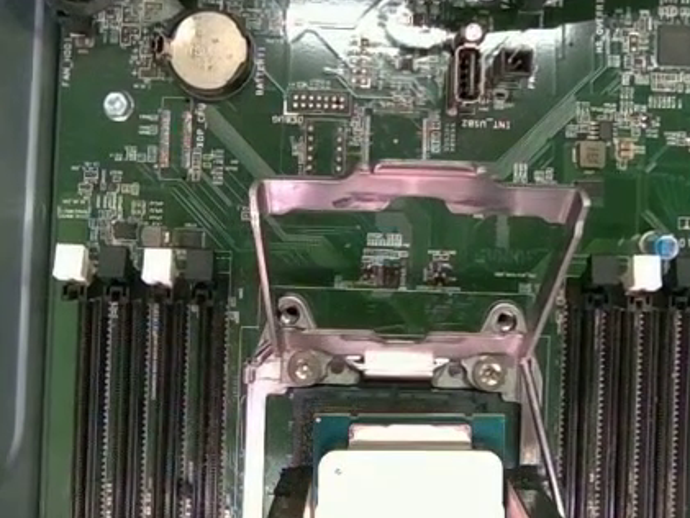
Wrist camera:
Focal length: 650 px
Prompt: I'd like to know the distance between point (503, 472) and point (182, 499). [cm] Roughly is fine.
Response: 8 centimetres

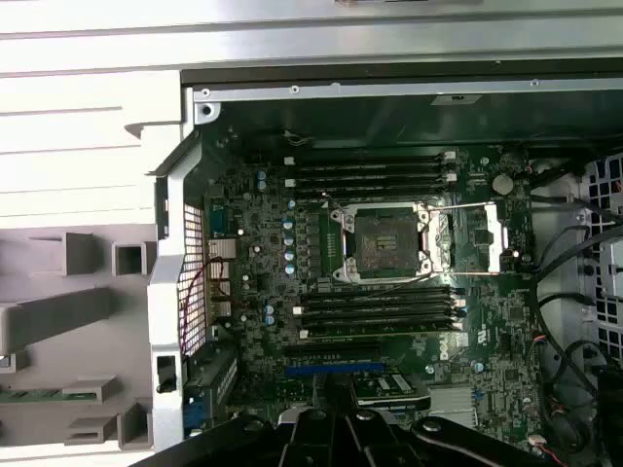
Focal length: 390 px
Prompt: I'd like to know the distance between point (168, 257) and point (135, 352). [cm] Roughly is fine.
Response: 20 centimetres

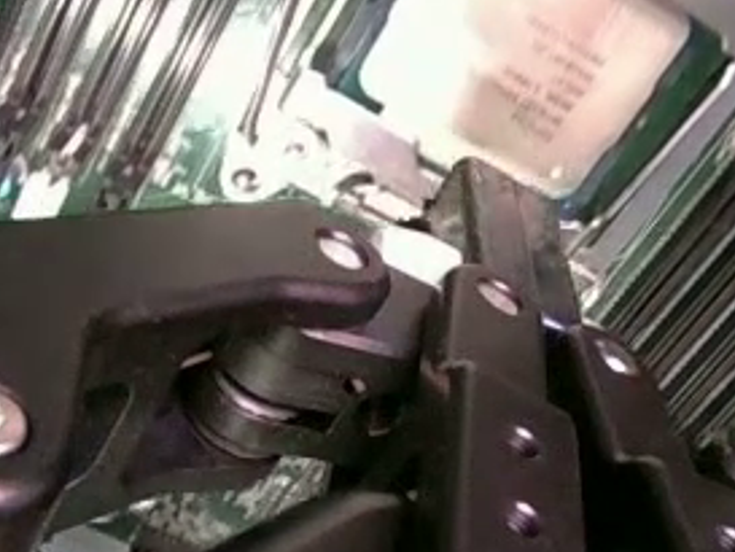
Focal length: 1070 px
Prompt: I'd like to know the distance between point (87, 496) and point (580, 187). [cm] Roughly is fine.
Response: 11 centimetres

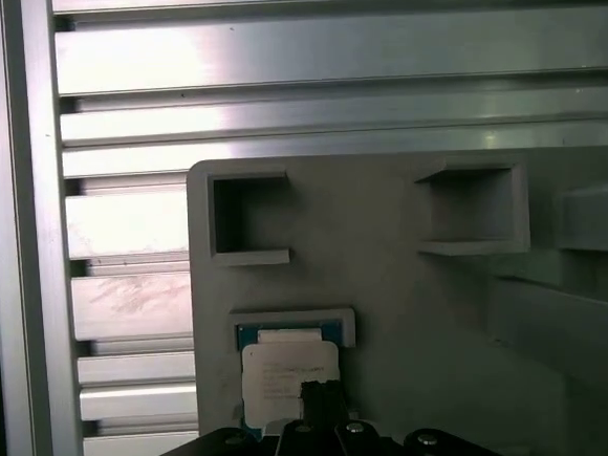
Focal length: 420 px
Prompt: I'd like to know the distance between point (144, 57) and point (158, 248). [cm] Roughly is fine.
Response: 9 centimetres

